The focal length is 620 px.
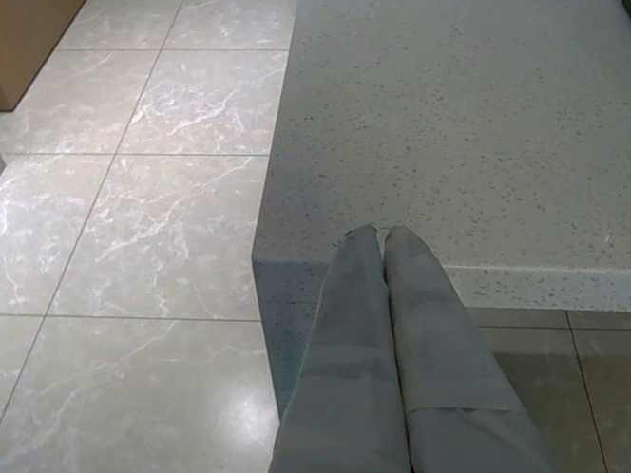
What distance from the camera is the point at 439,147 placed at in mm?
452

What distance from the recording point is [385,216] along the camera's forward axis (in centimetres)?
40.1

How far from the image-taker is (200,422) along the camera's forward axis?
3.979ft

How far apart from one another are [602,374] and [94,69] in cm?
188.5

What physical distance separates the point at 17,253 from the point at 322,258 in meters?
1.41

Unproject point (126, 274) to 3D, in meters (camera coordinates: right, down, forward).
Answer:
(-0.461, 0.095, 1.505)

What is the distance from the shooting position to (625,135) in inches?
18.03

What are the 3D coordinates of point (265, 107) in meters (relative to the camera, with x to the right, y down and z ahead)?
(-0.161, -0.402, 1.994)

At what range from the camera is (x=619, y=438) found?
1.16m

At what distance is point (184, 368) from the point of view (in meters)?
1.30

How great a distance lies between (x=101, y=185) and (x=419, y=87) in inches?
56.22

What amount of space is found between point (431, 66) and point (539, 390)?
0.92 meters

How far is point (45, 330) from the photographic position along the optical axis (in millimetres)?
1388

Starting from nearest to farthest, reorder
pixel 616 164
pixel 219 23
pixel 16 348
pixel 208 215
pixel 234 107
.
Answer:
pixel 616 164 → pixel 16 348 → pixel 208 215 → pixel 234 107 → pixel 219 23

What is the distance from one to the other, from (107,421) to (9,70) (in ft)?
4.30

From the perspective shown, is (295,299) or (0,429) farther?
(0,429)

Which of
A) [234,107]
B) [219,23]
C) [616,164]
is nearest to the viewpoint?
[616,164]

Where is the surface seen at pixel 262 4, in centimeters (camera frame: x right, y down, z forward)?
(-21.1, -91.1, 251.2)

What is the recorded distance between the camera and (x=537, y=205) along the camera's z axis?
407 millimetres

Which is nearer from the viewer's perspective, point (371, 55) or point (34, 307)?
point (371, 55)

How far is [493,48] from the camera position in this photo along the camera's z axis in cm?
54.9

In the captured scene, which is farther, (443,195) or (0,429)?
(0,429)

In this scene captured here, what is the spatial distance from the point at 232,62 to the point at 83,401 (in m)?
1.36
